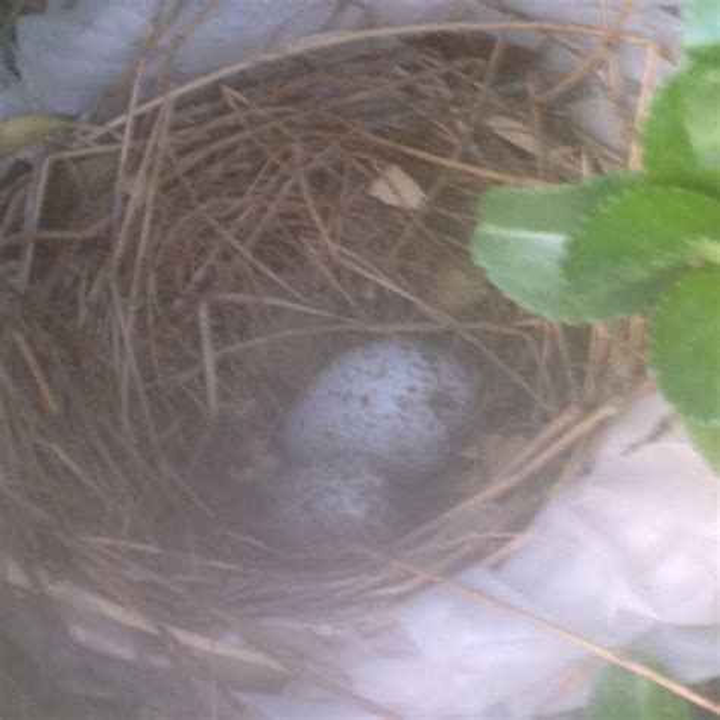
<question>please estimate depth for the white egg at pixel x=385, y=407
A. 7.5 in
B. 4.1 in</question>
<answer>A. 7.5 in</answer>
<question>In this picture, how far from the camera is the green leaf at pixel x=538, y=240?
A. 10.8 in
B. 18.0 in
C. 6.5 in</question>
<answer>C. 6.5 in</answer>
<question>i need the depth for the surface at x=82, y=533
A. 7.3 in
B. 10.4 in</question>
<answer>A. 7.3 in</answer>
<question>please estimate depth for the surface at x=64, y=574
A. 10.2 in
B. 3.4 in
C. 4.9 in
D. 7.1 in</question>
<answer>D. 7.1 in</answer>
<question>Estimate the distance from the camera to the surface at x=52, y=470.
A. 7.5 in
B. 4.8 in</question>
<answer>A. 7.5 in</answer>
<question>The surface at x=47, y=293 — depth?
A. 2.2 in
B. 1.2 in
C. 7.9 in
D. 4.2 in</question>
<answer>C. 7.9 in</answer>
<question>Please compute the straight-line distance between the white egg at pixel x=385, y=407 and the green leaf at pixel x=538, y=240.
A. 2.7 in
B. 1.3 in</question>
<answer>B. 1.3 in</answer>
